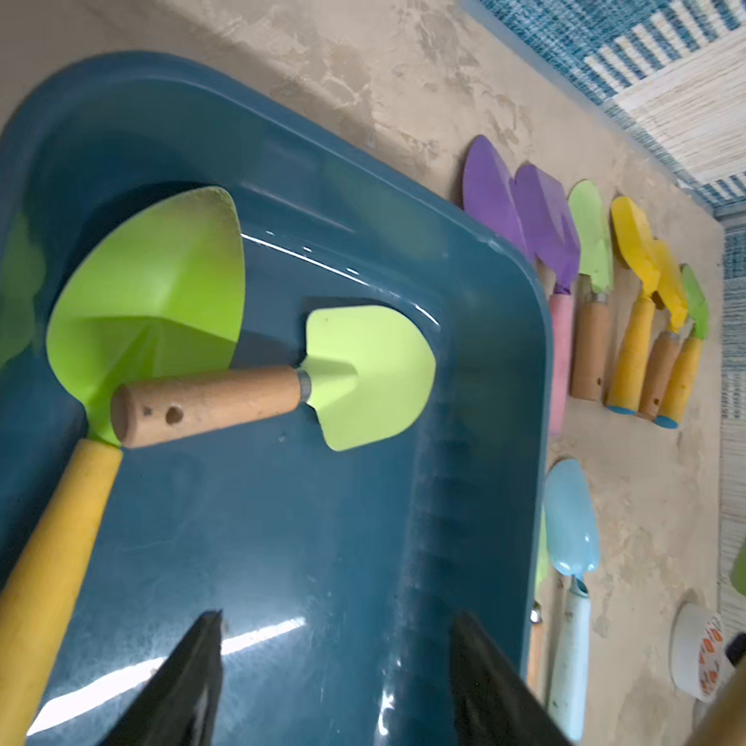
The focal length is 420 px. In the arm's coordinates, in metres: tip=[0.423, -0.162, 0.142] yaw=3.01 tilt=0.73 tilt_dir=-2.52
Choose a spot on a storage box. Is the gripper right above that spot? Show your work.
Storage box: at (255, 549)
Spot straight below the gripper: (203, 479)
Gap right in the picture ≈ 0.025 m
Gap up in the picture ≈ -0.037 m
Picture right, in the arm's axes = (cos(yaw), sin(yaw)) = (cos(3.01), sin(3.01)) = (-0.991, 0.131)
Picture up, in the arm's axes = (-sin(yaw), cos(yaw)) = (-0.131, -0.991)
Move = gap right × picture right + gap up × picture up = 0.025 × (-0.991, 0.131) + (-0.037) × (-0.131, -0.991) = (-0.020, 0.040) m
Goal = tip + move = (0.423, -0.162) + (-0.020, 0.040) = (0.403, -0.122) m
Distance to move = √((-0.020)² + 0.040²) = 0.045 m
Lined up (within 0.02 m)? 0.045 ≥ 0.02, so no
